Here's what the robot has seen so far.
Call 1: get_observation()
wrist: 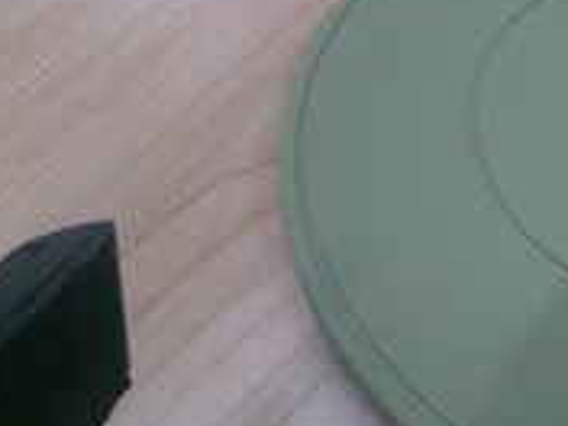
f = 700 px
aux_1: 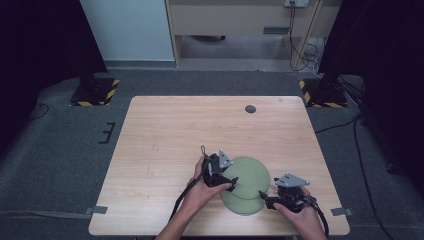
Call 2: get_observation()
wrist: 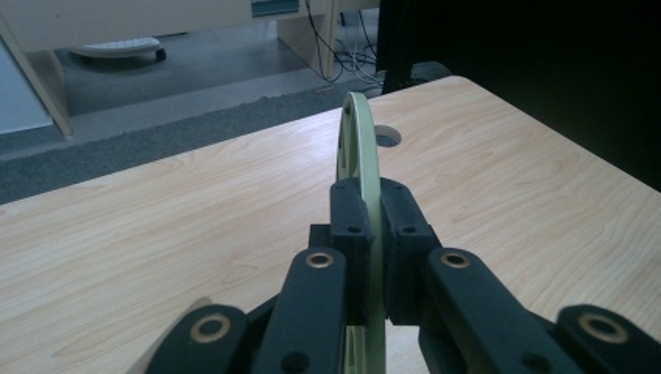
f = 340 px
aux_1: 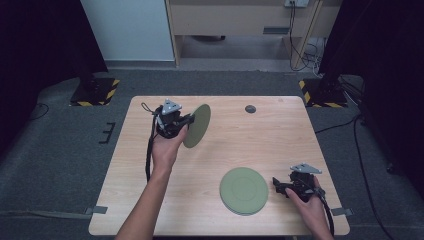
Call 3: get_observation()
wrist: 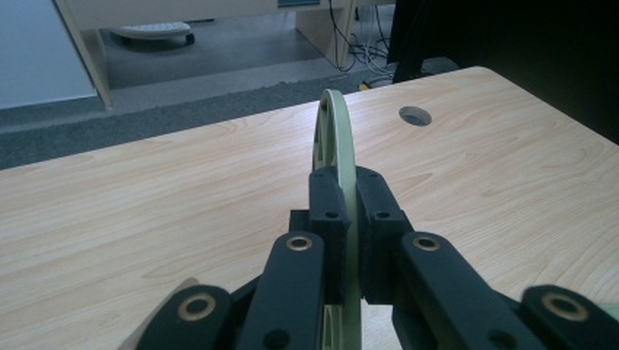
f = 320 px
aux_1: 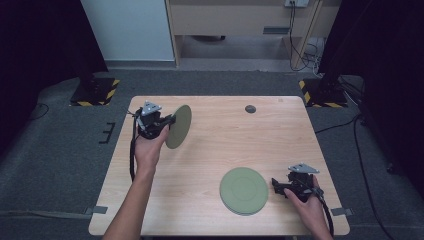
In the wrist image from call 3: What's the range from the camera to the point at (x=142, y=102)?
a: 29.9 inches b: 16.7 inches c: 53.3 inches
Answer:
c
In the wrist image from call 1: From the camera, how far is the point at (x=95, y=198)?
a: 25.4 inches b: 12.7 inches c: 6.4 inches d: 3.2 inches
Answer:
c
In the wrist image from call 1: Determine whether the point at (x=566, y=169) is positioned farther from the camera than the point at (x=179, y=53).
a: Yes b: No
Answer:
b
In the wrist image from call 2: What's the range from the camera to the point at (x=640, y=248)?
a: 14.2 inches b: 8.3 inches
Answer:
a
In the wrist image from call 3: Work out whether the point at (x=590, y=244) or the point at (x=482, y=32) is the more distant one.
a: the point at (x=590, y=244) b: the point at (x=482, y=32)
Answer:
b
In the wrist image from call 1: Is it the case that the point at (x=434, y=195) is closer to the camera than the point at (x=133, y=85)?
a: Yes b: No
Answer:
a
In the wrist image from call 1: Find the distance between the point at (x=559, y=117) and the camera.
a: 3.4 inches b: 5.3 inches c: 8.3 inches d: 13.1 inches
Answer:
b
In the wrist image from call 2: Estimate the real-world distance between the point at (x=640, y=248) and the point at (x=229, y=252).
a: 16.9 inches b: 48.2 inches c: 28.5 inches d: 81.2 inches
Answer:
a
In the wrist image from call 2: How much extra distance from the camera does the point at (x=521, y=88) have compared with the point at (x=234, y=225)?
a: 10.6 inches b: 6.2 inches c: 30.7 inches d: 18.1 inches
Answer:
c
